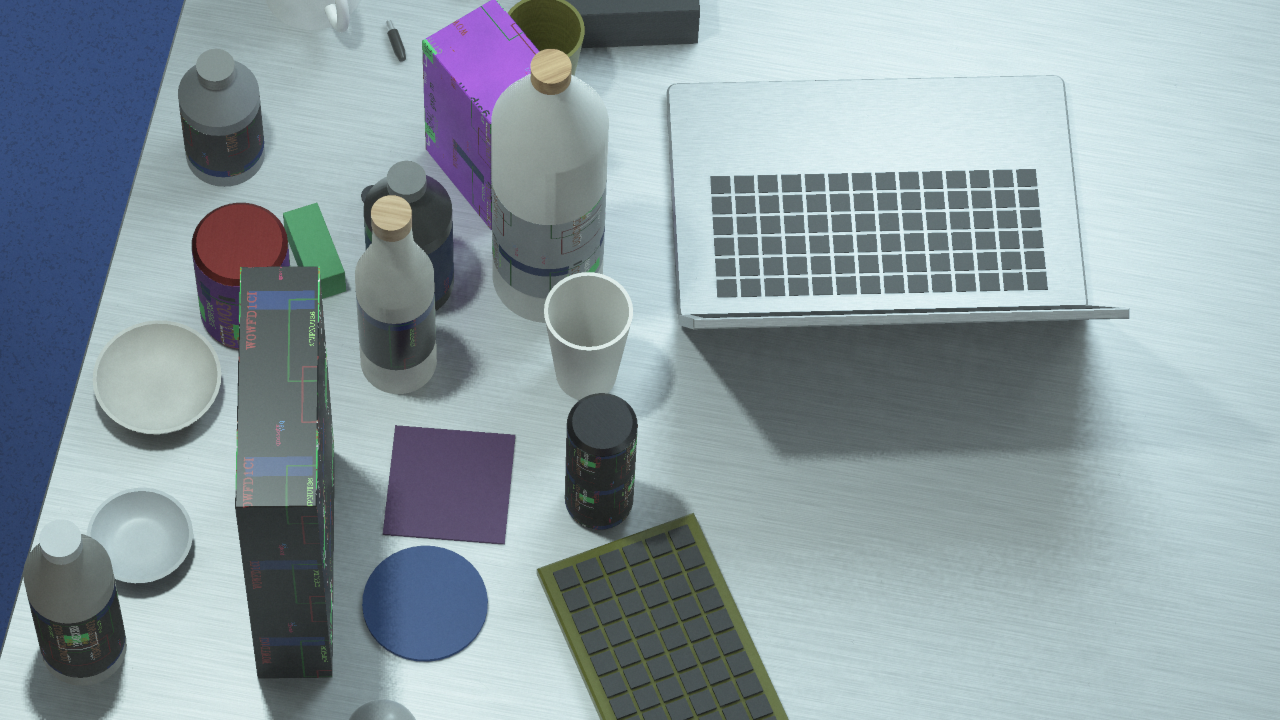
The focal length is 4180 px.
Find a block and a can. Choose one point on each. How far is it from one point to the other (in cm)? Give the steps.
Block: pixel (315, 247), depth ≈ 329.4 cm
Can: pixel (600, 461), depth ≈ 311.2 cm
Offset in the image plane ≈ 28.0 cm
Depth offset = 329.4 − 311.2 = 18.2 cm
Distance = √(offset in the image plane² + depth offset²) = √(28.0² + 18.2²) = 33.4 cm
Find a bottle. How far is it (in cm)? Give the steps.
Position in the image: (74, 605)
Edges: (31, 610), (117, 593)
Size in pixels = √((117 − 31)² + (610 − 593)²) = 88 px
Physical size ≈ 6.4 cm
Distance from the camera = focal length × physical size / size in pixels = 4180 × 6.4 / 88 = 304.0 cm
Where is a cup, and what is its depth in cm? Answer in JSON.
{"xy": [587, 332], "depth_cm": 327.2}
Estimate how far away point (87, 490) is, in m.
3.22
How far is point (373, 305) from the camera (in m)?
3.15
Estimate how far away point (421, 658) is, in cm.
316.1
